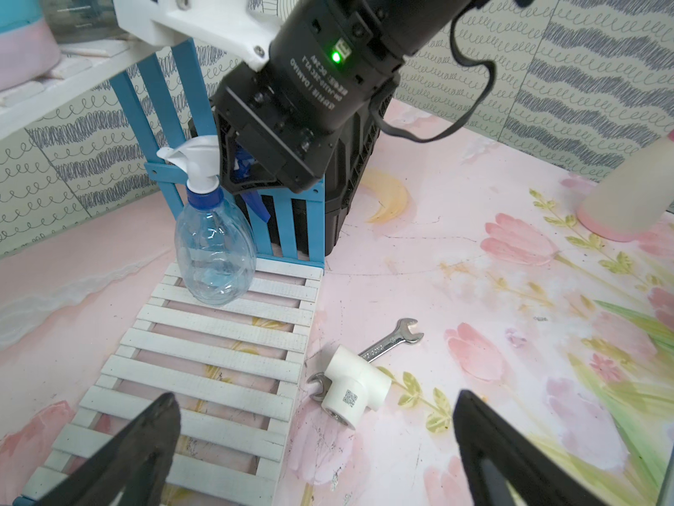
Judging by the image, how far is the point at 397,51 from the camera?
0.127 m

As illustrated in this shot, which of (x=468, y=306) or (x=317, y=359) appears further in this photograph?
(x=468, y=306)

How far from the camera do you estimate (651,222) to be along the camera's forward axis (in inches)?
17.55

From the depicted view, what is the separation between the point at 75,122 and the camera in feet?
1.310

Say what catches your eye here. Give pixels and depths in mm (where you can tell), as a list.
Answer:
- cream bottle [640,175]: 420 mm
- wrench [394,339]: 346 mm
- white pipe fitting [355,385]: 277 mm
- clear bottle [215,250]

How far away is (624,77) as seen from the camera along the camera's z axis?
0.527 m

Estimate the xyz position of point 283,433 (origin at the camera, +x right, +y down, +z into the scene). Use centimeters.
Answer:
(-5.1, 15.9, 26.7)

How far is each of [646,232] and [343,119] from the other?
57.9cm

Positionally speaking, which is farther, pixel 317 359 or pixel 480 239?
pixel 480 239

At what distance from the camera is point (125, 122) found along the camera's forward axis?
0.444 m

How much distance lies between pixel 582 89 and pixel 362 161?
49.6 centimetres

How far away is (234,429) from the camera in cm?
26.5

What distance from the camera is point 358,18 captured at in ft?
0.397

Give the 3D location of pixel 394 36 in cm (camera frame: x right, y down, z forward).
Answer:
(2.4, -8.7, 12.2)

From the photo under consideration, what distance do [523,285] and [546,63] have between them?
0.463 metres

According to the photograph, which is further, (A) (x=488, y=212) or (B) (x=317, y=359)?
(A) (x=488, y=212)

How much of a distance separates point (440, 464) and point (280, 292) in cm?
23.3

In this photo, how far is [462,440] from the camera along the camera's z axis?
3.76 inches
